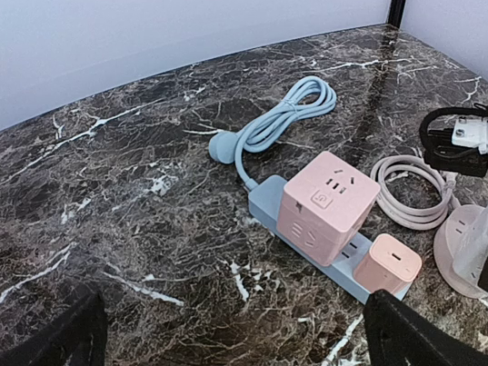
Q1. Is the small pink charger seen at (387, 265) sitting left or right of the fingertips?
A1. right

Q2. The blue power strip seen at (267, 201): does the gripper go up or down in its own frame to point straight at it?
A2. down

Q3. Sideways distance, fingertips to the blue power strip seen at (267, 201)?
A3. right by 3.0 centimeters

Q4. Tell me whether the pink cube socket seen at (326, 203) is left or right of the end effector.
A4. right

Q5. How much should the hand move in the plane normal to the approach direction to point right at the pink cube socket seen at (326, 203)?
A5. right by 6.5 centimeters, then down by 3.7 centimeters

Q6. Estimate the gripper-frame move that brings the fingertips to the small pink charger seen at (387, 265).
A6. right by 10.8 centimeters, then down by 6.8 centimeters, then forward by 8.1 centimeters

